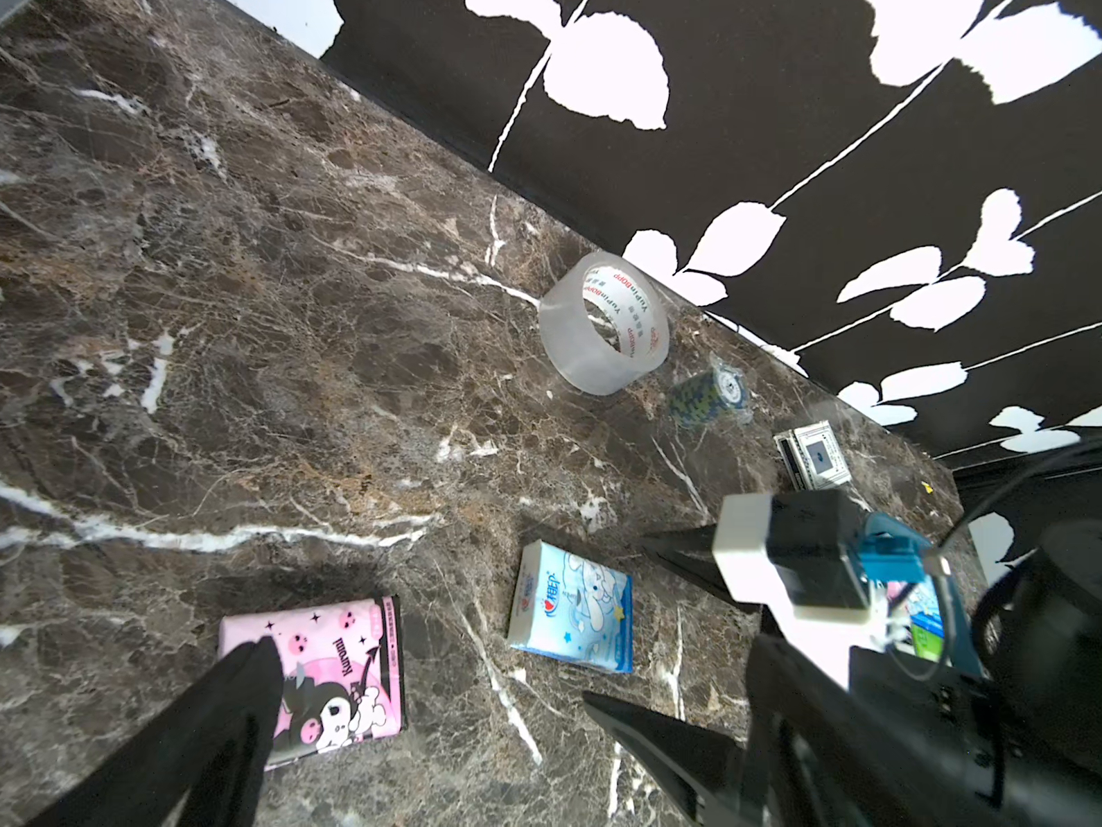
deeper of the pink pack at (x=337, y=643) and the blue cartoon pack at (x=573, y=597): the blue cartoon pack
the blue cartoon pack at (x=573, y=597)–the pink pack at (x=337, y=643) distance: 0.13 m
